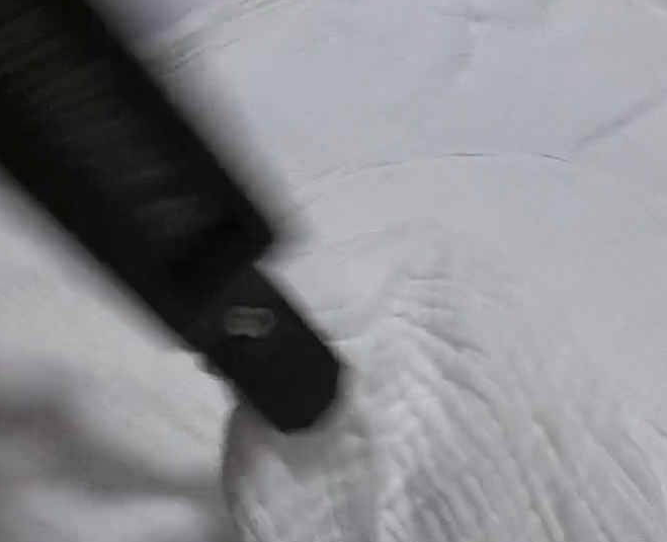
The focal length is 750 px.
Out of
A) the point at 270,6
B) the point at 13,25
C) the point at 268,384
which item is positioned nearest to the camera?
the point at 13,25

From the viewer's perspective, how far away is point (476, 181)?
11.73 inches

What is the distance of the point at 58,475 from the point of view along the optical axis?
0.193m

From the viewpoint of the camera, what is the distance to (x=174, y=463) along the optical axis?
0.197m

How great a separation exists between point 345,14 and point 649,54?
0.183 m

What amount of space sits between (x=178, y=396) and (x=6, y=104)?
0.141m

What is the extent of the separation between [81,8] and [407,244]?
188mm

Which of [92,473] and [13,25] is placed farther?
[92,473]

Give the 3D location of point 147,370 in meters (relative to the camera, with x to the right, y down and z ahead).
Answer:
(-0.055, 0.028, 0.218)

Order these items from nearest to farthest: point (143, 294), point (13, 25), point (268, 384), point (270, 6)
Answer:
point (13, 25), point (143, 294), point (268, 384), point (270, 6)

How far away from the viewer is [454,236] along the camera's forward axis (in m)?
0.271

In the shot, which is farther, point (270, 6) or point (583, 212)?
point (270, 6)

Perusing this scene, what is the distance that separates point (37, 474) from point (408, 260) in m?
0.137

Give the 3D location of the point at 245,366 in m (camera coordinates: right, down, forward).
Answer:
(-0.014, 0.015, 0.121)

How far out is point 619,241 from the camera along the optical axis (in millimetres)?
287

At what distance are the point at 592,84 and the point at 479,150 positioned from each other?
0.108m

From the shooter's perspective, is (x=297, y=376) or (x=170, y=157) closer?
(x=170, y=157)

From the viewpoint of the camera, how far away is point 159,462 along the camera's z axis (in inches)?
7.75

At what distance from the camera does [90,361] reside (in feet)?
0.721

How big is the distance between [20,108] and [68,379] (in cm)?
14.6

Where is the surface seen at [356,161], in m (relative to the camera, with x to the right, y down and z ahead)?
(0.009, -0.043, 0.298)

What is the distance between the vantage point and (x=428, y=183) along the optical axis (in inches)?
11.54

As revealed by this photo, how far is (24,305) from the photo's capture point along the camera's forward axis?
23.5cm
